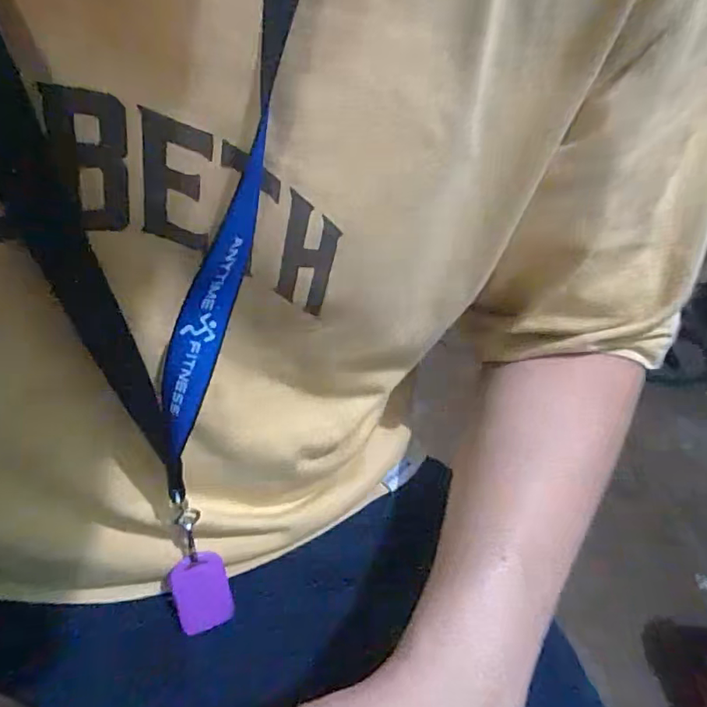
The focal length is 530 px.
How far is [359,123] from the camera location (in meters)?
0.180

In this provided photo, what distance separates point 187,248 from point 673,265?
0.239 meters

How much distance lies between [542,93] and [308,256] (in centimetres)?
10.6

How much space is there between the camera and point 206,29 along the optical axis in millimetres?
157

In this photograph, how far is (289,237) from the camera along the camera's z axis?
0.203 m

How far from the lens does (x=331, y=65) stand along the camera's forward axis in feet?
0.545

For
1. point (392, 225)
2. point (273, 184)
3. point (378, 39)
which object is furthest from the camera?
point (392, 225)

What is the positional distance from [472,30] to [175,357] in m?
0.159

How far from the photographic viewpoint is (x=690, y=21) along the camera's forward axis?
0.185 meters

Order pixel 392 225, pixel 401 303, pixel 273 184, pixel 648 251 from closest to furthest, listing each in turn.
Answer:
1. pixel 273 184
2. pixel 392 225
3. pixel 401 303
4. pixel 648 251

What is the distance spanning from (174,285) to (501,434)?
0.189 metres

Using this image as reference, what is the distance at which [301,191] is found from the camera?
19.1cm

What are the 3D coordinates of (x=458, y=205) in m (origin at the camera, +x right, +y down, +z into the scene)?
(0.043, -0.061, 0.218)

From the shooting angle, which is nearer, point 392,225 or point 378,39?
point 378,39

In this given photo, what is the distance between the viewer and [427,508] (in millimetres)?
382

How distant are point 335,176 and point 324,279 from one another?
4.5 cm

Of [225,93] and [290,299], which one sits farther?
[290,299]

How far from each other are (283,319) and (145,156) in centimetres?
8.3

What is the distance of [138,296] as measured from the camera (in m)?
0.214

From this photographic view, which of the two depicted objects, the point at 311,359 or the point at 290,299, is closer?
the point at 290,299

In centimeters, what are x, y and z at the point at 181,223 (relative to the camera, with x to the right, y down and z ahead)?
(-6.5, -4.9, 19.9)

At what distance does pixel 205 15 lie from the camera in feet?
0.508

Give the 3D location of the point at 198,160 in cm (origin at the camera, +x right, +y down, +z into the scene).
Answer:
(-5.4, -6.7, 18.5)
